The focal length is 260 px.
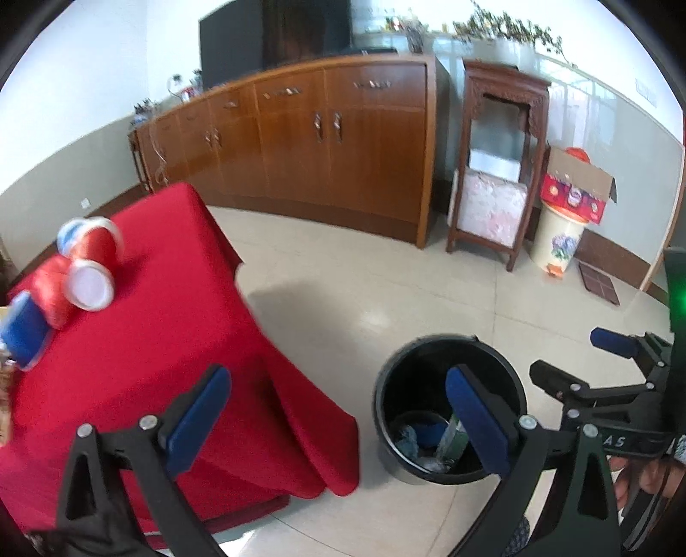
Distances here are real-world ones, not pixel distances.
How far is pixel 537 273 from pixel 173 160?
231.8cm

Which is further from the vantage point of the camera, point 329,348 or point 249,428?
point 329,348

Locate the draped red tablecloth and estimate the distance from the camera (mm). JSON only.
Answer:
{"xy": [171, 325], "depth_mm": 160}

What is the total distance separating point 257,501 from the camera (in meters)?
0.31

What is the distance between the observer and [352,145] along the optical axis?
2.959ft

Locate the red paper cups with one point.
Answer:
(90, 262)

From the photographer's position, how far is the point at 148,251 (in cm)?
25.1

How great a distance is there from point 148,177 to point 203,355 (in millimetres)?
2555

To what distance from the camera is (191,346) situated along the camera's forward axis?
145mm

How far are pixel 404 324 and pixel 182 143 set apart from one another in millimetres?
1723

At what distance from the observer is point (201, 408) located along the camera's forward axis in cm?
7.7

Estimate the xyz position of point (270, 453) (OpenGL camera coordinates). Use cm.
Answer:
(-6.0, -15.0, -20.7)

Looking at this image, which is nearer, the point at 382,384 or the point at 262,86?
the point at 382,384

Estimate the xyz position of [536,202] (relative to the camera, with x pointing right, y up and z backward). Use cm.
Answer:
(100.8, 45.1, -96.9)

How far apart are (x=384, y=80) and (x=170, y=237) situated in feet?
2.83

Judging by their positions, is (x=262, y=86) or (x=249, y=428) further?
(x=262, y=86)

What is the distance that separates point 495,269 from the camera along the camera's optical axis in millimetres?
920

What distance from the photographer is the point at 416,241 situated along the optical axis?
1033 millimetres

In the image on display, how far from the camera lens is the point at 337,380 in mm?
623
